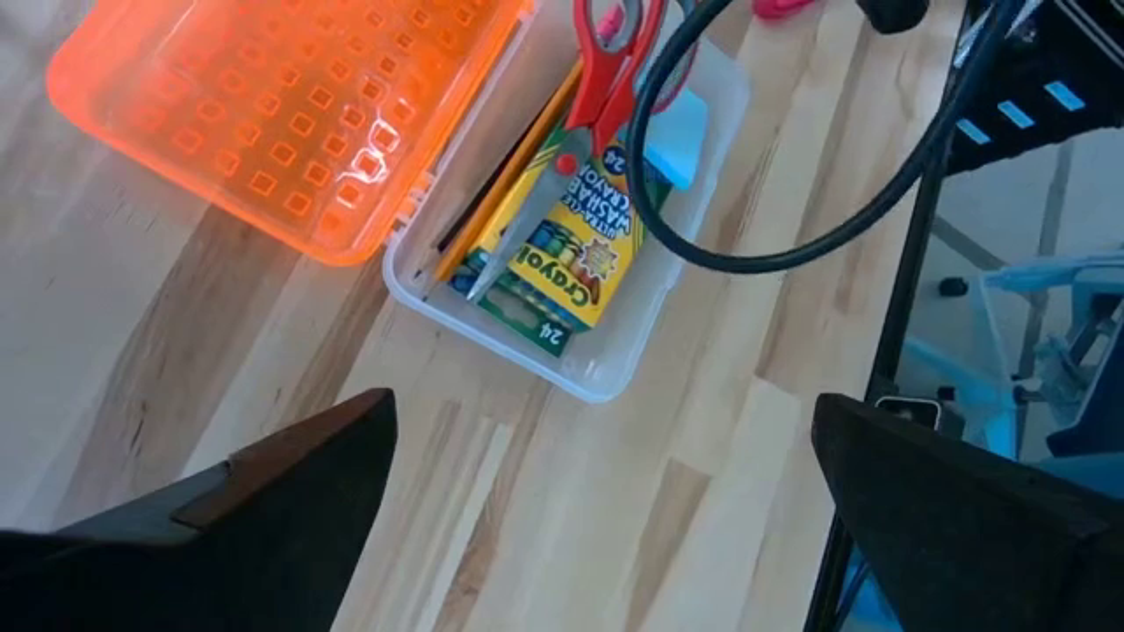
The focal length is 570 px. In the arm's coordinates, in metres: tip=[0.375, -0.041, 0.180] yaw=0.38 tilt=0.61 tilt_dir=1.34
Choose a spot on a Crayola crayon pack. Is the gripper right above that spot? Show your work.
Crayola crayon pack: at (552, 292)
Spot straight below the gripper: (446, 408)
Offset right in the image ≈ 0.045 m
Offset up in the image ≈ 0.057 m
Image right, in the arm's axes = (cos(yaw), sin(yaw)) = (cos(0.38), sin(0.38)) = (0.929, 0.371)
Image up, in the arm's axes = (-sin(yaw), cos(yaw)) = (-0.371, 0.929)
Move = offset right × image right + offset up × image up = 0.045 × (0.929, 0.371) + 0.057 × (-0.371, 0.929) = (0.021, 0.070) m
Target = tip + move = (0.375, -0.041) + (0.021, 0.070) = (0.396, 0.029) m
Distance to move = √(0.021² + 0.070²) = 0.073 m
Lined up (within 0.02 m)? 0.073 ≥ 0.02, so no
